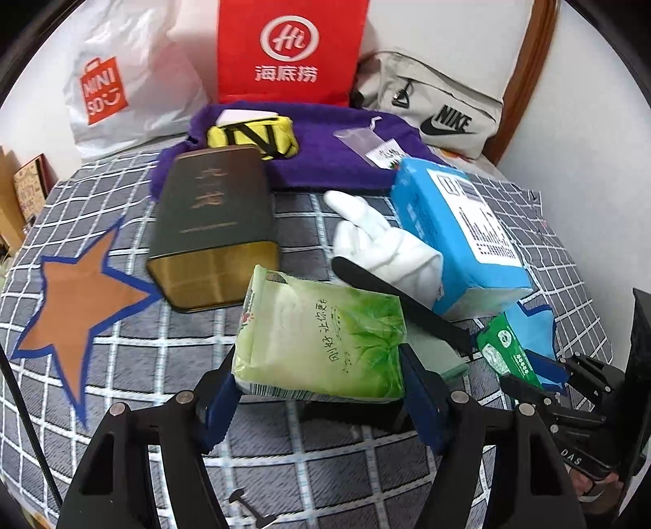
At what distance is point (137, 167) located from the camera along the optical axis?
24.5cm

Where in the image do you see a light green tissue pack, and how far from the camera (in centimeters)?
(321, 337), 9.5 centimeters

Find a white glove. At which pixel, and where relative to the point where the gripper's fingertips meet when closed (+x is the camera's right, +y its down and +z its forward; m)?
[378, 240], offset (0.044, -0.067, 0.056)

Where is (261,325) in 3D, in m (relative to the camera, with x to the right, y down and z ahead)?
(-0.022, 0.016, 0.091)

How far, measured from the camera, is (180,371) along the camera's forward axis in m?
0.13

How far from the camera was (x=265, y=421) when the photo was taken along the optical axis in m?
0.13

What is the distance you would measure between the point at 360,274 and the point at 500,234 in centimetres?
14.3

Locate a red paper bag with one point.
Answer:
[289, 49]

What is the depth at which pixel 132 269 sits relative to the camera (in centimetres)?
16.4

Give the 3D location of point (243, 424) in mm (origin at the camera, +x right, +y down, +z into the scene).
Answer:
(-46, 83, 125)

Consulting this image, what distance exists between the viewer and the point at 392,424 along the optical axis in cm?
13.7

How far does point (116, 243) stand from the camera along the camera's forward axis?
174 millimetres

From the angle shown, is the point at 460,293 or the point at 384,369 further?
the point at 460,293

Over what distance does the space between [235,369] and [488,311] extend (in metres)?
0.21

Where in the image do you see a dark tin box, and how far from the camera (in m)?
(212, 227), 0.124 m

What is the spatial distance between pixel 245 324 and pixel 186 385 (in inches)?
3.30

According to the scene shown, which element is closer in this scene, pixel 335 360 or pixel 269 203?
pixel 335 360

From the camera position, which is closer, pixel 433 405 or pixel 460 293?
pixel 433 405

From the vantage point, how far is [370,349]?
0.10 meters

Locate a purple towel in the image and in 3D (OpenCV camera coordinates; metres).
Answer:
(325, 162), at (0.004, -0.119, 0.227)

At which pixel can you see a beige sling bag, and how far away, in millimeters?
[431, 106], 341 millimeters

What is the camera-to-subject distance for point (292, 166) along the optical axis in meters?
0.22

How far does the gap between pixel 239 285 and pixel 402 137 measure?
0.36 m
